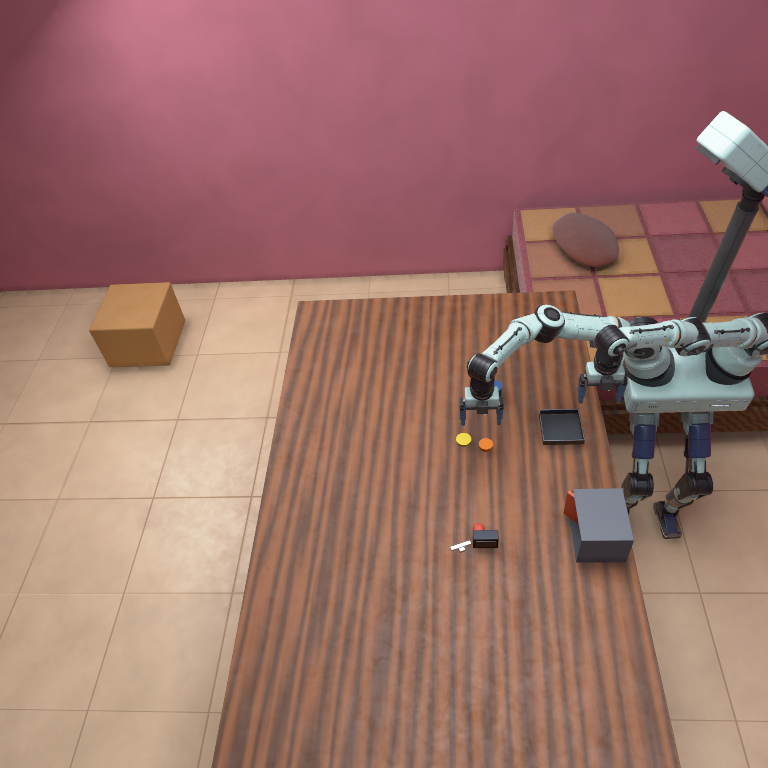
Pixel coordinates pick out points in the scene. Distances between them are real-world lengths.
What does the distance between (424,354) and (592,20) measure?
66.50 inches

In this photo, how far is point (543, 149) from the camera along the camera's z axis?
3.382 metres

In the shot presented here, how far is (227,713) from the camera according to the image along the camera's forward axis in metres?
1.695

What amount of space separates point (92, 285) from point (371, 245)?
1722 millimetres

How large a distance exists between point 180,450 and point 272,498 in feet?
4.320

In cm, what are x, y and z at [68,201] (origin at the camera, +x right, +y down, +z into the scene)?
(-170.0, -98.3, 371.6)

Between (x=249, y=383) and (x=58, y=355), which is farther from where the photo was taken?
(x=58, y=355)

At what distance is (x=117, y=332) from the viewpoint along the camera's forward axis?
3.482 metres

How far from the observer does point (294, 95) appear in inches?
127.18

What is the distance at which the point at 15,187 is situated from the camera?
3664mm

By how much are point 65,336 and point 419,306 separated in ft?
7.555

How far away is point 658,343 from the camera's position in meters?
1.835

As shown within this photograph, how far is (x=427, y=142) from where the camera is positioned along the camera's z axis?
3379 millimetres

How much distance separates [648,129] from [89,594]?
3.246 m

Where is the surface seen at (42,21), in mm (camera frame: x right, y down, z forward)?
(-1499, -1591, 3028)

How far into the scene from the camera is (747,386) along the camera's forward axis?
7.141ft

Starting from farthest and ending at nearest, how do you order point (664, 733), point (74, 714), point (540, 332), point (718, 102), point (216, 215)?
point (216, 215), point (718, 102), point (74, 714), point (540, 332), point (664, 733)

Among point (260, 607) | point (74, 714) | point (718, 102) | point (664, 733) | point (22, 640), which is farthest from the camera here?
point (718, 102)

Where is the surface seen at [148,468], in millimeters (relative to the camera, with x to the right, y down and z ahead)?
(-1096, 393, 3210)

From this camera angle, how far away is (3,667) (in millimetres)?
2629

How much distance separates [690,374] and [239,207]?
2.483 metres

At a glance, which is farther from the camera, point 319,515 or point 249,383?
point 249,383

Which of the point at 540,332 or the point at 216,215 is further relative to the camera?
the point at 216,215
